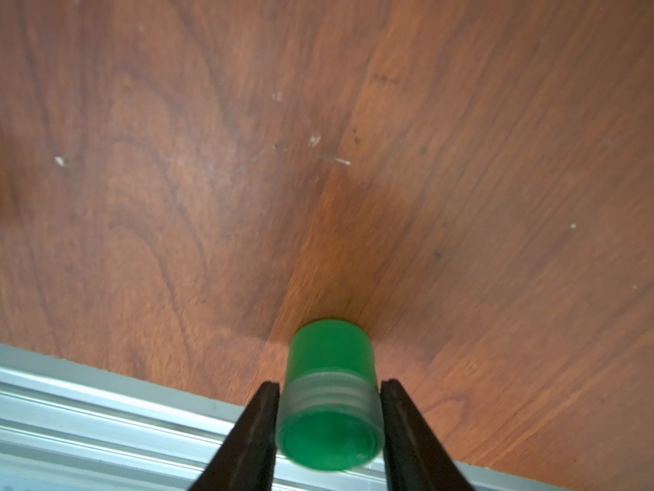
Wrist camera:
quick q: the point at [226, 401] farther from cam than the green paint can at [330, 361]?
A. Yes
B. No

A

